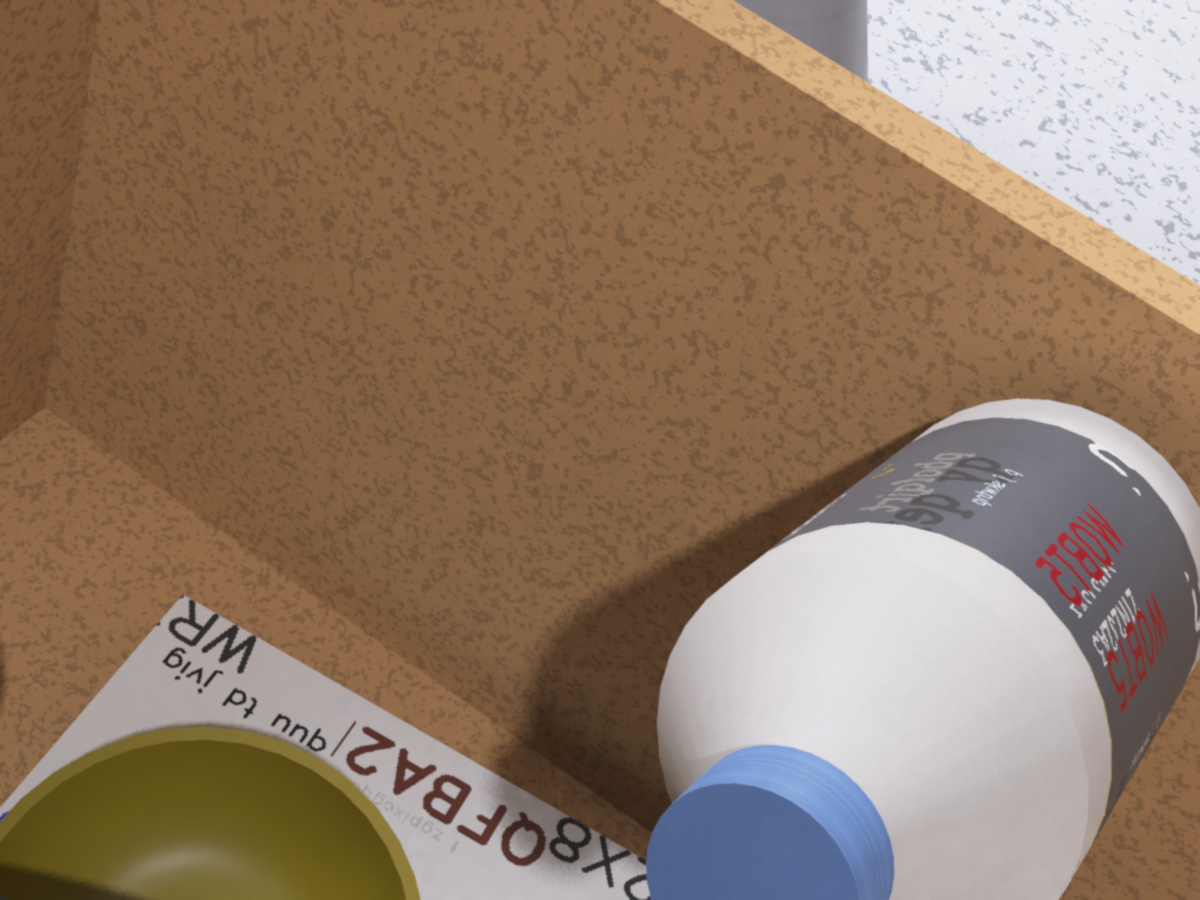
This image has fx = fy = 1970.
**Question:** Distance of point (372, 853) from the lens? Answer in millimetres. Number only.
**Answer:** 424

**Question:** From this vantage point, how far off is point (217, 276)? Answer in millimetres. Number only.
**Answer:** 478

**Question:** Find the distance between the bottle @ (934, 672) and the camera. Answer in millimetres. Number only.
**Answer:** 268

